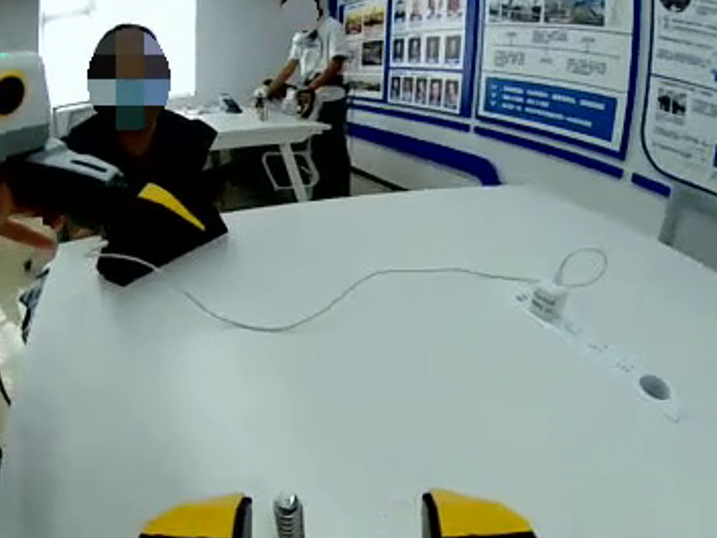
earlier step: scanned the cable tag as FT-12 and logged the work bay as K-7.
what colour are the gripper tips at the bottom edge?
yellow and black
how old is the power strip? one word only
unknown
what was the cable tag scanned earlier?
FT-12
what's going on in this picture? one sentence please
a gripper camera looks over a tabletop with a cable plugged into a power strip, with people and wall posters in the background.
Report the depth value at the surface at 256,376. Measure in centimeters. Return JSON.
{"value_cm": 37.0}
